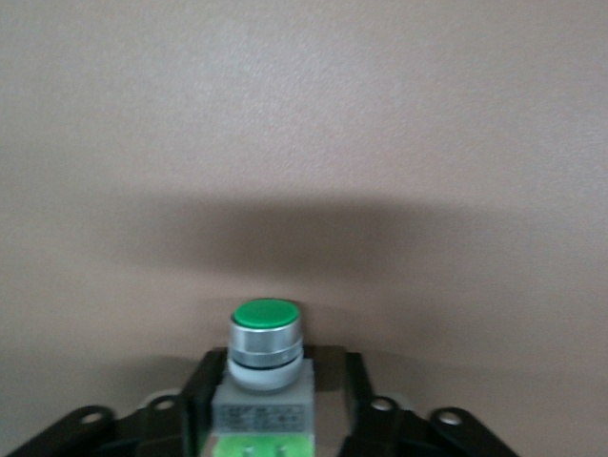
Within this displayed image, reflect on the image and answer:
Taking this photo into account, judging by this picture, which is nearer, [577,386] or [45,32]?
[45,32]

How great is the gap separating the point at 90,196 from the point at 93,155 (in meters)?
0.016

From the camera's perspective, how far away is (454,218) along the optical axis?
0.145 meters

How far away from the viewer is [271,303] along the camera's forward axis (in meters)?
0.144

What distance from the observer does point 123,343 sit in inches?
6.09

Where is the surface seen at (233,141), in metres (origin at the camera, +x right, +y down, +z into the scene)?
(-0.027, -0.033, 0.139)

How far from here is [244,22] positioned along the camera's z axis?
0.132 meters

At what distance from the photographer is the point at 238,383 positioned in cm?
12.7

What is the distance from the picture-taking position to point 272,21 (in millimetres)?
132

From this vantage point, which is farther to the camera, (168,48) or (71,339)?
(71,339)

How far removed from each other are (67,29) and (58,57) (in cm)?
1.0

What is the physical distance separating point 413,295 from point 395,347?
0.024 meters

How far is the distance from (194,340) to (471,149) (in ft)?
0.443

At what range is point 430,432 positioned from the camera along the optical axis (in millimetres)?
107

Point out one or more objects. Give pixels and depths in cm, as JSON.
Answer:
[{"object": "green button", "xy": [265, 358], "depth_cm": 12.3}]

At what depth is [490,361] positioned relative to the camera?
15.7 cm

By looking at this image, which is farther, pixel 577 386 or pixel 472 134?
pixel 577 386

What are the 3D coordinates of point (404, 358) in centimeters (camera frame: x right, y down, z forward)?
(4.3, 5.6, 15.7)
